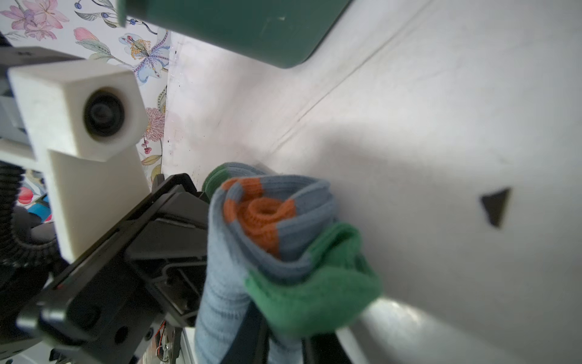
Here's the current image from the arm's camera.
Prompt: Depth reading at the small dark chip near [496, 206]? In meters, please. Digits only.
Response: 0.053

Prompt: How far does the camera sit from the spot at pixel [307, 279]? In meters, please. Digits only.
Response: 0.068

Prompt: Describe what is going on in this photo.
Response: A dark mechanical gripper is at a bundle of knitted fabric in grey-blue, green and orange, above a pale surface. A green object sits at the top edge, and a small dark fleck lies on the right. Floral-patterned material is visible at the upper left.

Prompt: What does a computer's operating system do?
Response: It manages the computer's hardware and lets other programs run on it.

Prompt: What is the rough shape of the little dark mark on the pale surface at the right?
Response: It is roughly triangular.

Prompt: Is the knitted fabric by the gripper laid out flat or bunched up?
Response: It is bunched up and folded over on itself.

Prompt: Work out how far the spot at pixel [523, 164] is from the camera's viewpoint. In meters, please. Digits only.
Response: 0.050

